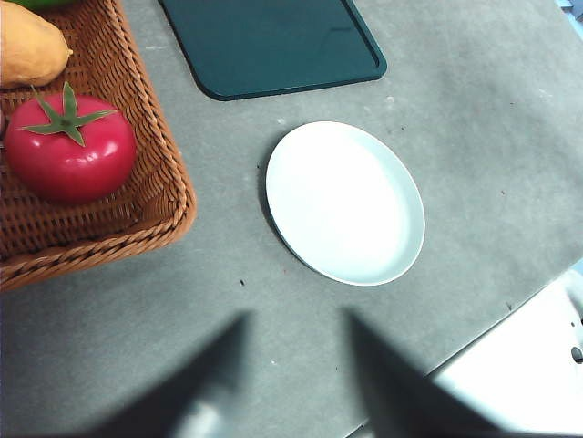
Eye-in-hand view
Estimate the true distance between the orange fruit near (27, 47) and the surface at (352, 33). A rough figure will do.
I get 394mm.
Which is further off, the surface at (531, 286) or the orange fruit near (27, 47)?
That would be the surface at (531, 286).
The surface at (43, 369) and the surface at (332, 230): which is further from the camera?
Looks like the surface at (332, 230).
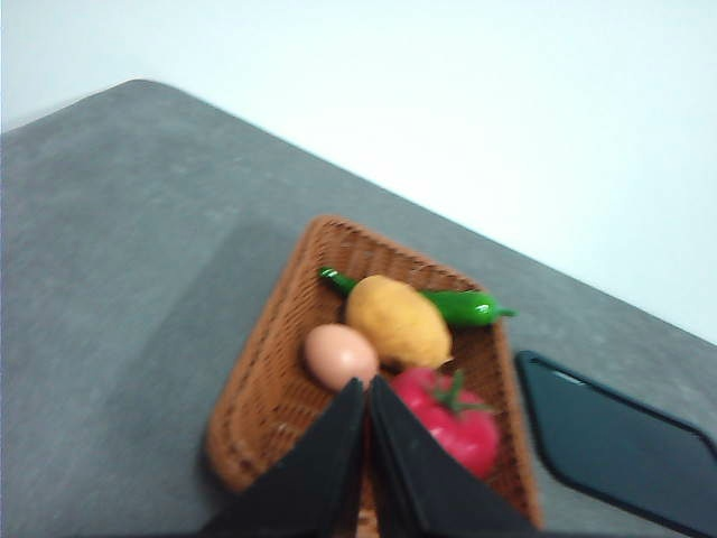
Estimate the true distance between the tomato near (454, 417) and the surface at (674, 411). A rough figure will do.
I get 461mm.
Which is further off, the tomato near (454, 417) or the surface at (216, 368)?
That would be the surface at (216, 368).
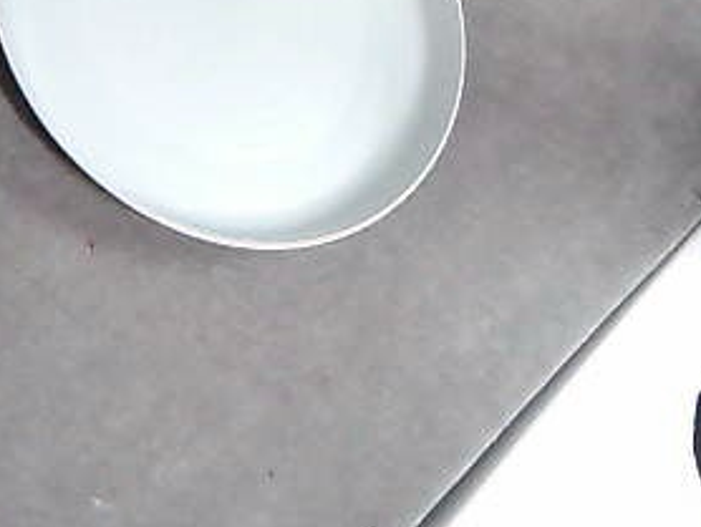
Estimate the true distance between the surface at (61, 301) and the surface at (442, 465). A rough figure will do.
I get 151mm.
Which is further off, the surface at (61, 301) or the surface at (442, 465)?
That would be the surface at (442, 465).
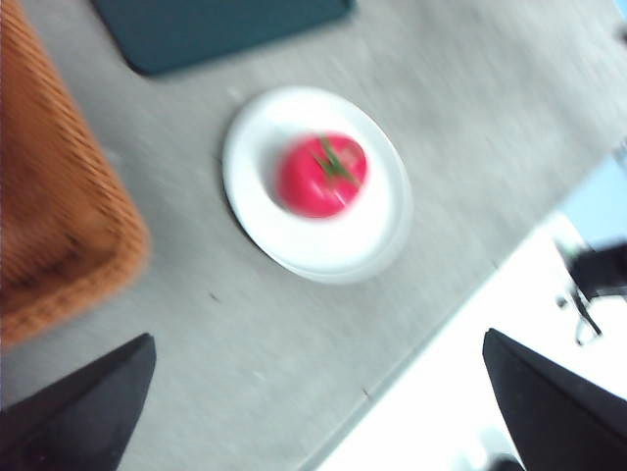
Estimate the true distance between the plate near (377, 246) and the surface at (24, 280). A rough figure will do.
I get 285mm.
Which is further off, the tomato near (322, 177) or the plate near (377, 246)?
That would be the plate.
